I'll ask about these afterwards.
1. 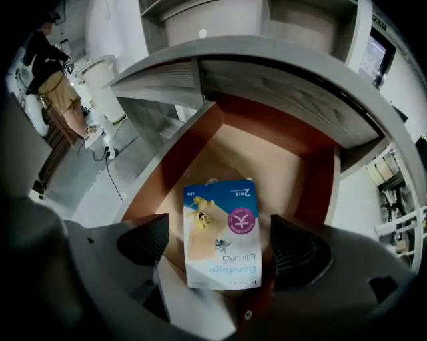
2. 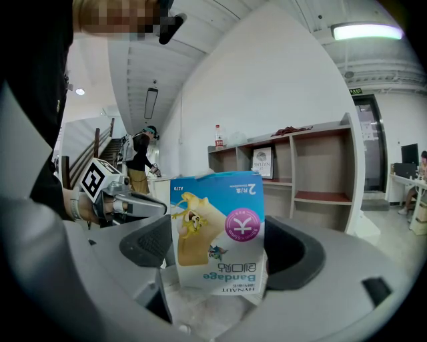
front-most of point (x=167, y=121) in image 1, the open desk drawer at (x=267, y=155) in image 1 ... the open desk drawer at (x=267, y=155) in image 1
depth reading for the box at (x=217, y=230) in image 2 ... 8.5 centimetres
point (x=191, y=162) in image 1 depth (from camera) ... 15.6 centimetres
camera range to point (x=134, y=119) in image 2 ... 266.8 centimetres
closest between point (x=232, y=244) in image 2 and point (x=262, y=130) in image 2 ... point (x=232, y=244) in image 2
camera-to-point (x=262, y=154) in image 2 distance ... 58.9 centimetres
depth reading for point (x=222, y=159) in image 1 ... 15.4 centimetres
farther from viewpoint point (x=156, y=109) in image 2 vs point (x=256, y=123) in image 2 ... point (x=156, y=109) in image 2
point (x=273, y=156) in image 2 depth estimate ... 54.1 centimetres
